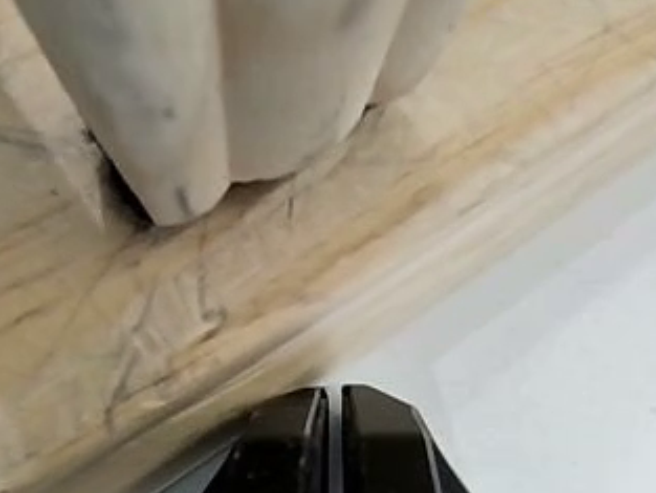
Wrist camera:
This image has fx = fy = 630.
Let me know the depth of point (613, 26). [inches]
Looks like 4.1 in.
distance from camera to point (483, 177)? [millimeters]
88 mm from the camera.
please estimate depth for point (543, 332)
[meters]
Roughly 0.107 m from the viewpoint.
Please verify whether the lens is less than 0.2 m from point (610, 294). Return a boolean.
True
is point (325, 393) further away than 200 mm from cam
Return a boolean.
False
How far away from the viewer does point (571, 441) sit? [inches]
3.8 in from the camera.
